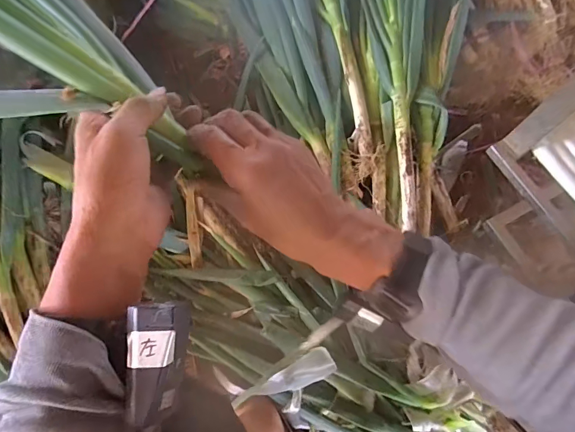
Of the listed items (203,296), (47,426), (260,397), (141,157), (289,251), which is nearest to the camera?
(47,426)

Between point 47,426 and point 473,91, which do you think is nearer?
point 47,426

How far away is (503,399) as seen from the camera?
270 mm

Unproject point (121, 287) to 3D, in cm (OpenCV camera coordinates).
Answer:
(-10.8, 4.7, 25.3)

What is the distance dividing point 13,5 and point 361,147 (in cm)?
62.5

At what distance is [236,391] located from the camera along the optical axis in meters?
0.653

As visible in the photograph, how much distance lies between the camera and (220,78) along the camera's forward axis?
984 mm

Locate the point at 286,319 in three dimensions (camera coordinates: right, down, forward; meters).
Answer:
(-0.002, 0.182, 0.688)

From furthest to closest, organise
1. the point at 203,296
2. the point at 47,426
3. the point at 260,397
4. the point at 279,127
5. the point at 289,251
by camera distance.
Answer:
the point at 279,127, the point at 203,296, the point at 260,397, the point at 289,251, the point at 47,426

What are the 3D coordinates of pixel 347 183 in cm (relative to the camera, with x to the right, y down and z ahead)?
(12.7, -6.9, 83.1)

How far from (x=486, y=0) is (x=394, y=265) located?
90.4cm

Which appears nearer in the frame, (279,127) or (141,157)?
(141,157)

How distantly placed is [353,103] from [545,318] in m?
0.647

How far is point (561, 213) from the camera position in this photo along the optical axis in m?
0.680

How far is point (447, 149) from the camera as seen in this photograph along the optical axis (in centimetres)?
97.2

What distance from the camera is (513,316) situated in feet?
0.872

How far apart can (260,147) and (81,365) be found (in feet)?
0.591

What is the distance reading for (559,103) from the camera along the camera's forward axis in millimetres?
589

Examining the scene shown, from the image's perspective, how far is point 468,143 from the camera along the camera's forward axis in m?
0.964

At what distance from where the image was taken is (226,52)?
980 mm

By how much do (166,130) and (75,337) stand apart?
0.579ft

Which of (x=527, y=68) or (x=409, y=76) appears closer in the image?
(x=409, y=76)

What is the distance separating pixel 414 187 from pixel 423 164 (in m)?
0.061
